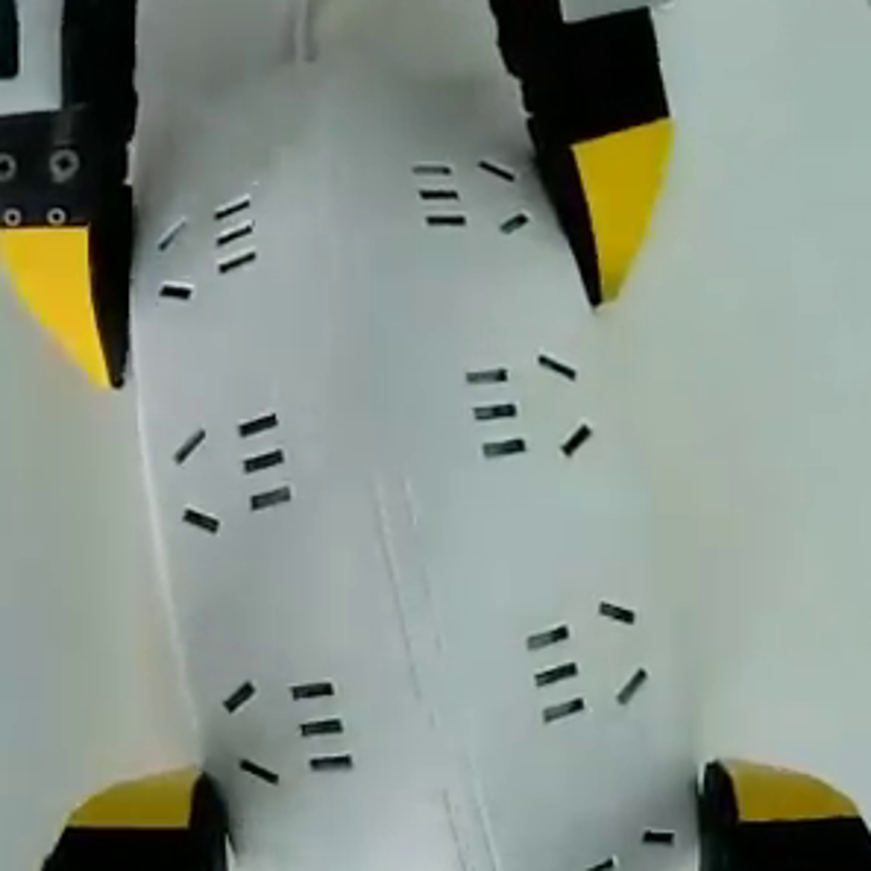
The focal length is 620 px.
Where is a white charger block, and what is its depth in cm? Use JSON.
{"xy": [400, 511], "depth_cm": 9.9}
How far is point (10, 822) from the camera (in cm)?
11.0
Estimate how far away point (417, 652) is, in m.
0.10
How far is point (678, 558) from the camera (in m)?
0.13
